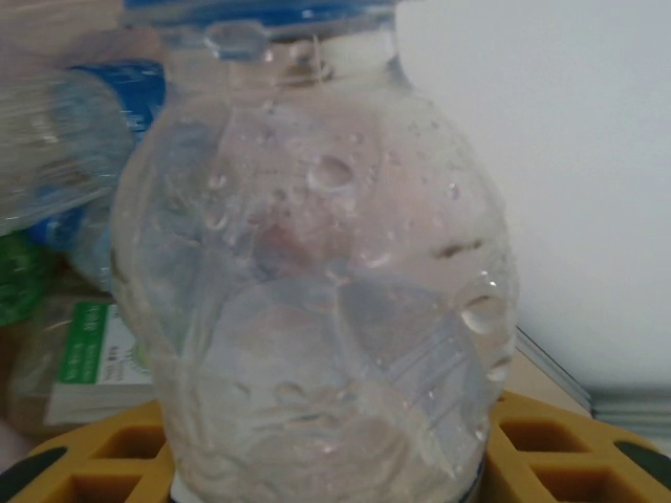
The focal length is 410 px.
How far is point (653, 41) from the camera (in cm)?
42.3
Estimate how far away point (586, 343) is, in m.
0.824
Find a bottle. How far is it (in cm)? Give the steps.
Pixel: (73, 123)
Edge pixels: (82, 65), (82, 203)
Size in pixels = 203 - 65 = 138 px
True size ≈ 6.6 cm
Distance = focal length * true size / size in pixels = 410 * 6.6 / 138 = 19.6 cm
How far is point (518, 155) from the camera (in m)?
0.579
